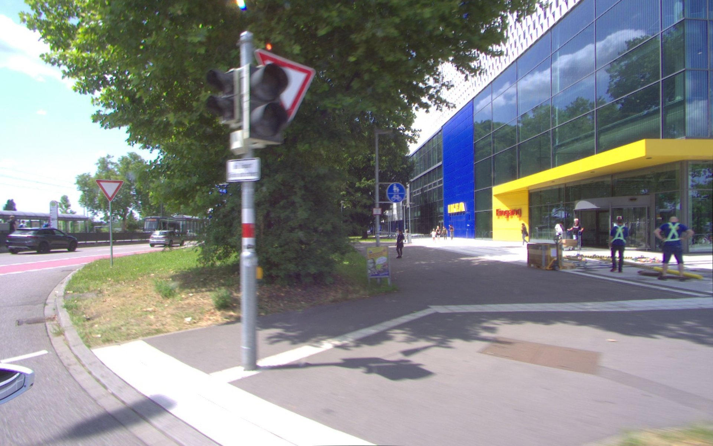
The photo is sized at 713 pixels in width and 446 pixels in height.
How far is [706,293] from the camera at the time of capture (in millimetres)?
8944

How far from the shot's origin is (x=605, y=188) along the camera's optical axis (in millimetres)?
52059

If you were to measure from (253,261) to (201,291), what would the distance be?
229 centimetres

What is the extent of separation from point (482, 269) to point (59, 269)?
1618 cm

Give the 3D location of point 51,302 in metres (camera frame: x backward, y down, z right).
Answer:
(-7.70, 1.48, -6.44)

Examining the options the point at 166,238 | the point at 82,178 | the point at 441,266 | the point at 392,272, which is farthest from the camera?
the point at 82,178

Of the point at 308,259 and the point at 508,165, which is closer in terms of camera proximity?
the point at 308,259

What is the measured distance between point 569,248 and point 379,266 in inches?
589

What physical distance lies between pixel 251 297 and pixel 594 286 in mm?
9109

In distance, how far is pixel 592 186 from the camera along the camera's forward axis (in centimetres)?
5243

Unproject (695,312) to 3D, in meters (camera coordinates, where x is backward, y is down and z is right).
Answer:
(-7.08, 1.54, 6.57)

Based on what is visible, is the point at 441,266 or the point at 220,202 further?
the point at 441,266

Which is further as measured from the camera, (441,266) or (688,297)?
(441,266)

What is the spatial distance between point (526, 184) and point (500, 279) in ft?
62.7

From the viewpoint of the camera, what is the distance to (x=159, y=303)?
22.7 ft

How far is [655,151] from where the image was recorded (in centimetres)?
1632

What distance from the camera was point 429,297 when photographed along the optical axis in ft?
29.9

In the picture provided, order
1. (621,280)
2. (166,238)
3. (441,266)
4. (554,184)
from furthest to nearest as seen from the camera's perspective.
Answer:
(166,238) > (554,184) > (441,266) > (621,280)

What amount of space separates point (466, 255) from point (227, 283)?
663 inches

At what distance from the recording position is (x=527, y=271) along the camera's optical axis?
14.0 m

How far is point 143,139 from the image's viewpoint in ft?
33.5

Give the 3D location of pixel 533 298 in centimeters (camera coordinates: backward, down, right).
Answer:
(-874, 158, 423)

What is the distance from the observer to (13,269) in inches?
522
